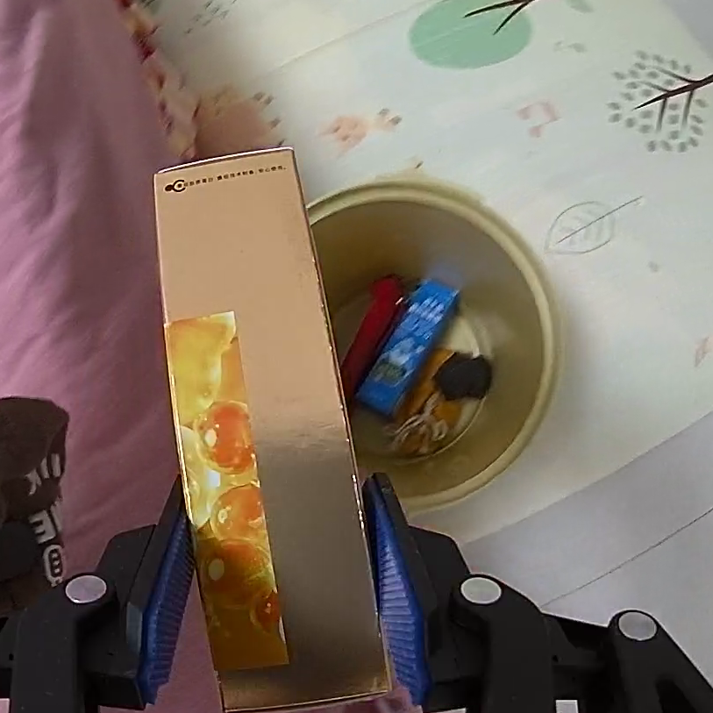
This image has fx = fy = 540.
Operator: To push the bin located at (528,292) aside, should the gripper travel along the right or left part of the frame?
Robot: right
Operator: Could the gripper sweep through the whole right half of the photo and hit the part of the bin located at (528,292)?
Robot: yes
